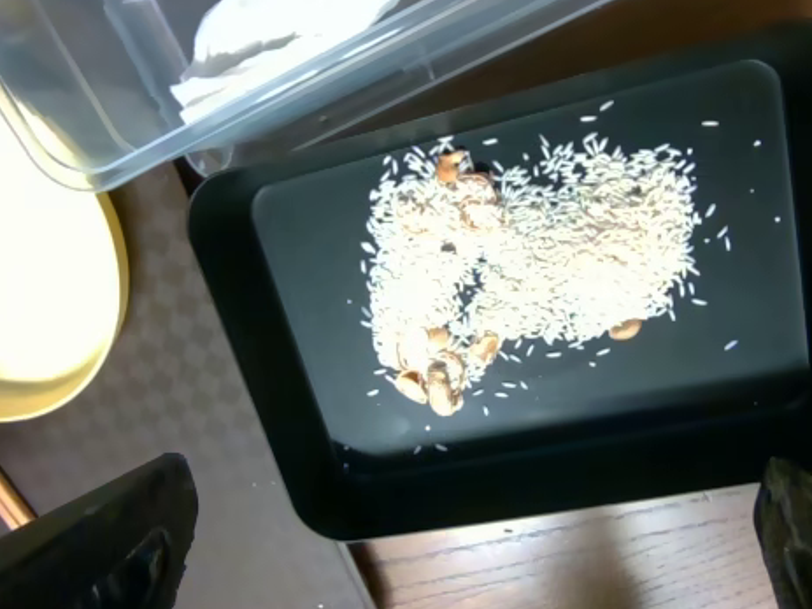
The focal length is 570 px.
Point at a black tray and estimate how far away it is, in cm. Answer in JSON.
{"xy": [662, 423], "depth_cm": 29.1}
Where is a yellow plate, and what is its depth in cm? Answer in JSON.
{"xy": [20, 250], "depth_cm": 29.9}
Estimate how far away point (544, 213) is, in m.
0.263
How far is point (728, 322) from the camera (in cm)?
27.2
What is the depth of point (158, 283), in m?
0.296
